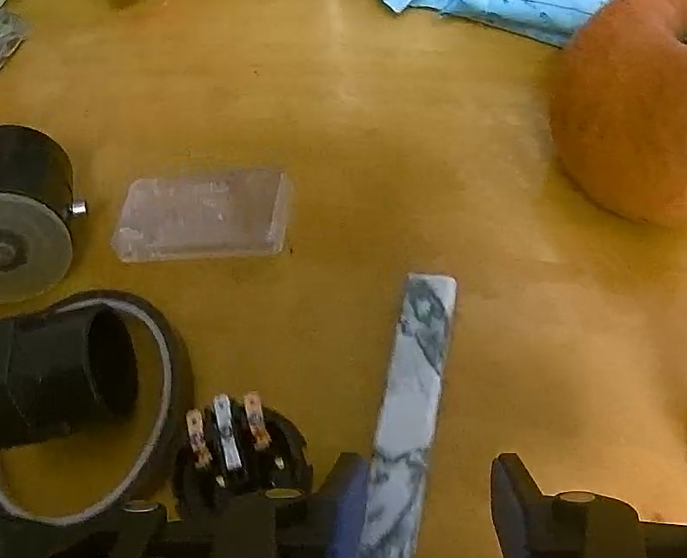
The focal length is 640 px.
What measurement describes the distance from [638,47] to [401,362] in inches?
4.52

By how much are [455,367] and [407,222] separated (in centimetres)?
5.7

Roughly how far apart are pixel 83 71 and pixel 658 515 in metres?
0.335

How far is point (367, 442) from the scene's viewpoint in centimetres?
18.5

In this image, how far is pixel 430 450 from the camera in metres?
0.175

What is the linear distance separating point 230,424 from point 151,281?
3.21 inches

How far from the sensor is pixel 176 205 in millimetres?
243

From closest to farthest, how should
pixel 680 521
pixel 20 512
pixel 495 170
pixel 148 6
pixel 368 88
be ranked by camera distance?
pixel 680 521 < pixel 20 512 < pixel 495 170 < pixel 368 88 < pixel 148 6

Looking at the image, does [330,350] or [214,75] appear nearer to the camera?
[330,350]

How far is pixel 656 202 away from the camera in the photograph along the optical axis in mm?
179

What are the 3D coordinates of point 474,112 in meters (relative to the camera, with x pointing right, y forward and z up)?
(0.050, 0.245, 0.065)

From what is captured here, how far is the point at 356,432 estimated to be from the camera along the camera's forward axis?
188mm

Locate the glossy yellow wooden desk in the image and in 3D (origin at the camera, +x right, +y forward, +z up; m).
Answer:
[351, 127], at (0.003, 0.254, 0.060)

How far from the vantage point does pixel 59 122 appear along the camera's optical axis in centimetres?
30.3

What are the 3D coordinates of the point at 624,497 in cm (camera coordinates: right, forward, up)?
(7.7, 16.0, -6.0)

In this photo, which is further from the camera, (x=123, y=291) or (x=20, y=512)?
(x=123, y=291)

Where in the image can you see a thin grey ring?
(160,353)

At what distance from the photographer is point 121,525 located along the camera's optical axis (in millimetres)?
90

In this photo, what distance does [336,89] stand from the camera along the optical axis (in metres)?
0.268

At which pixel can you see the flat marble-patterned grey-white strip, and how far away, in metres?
(408, 431), 0.175 metres
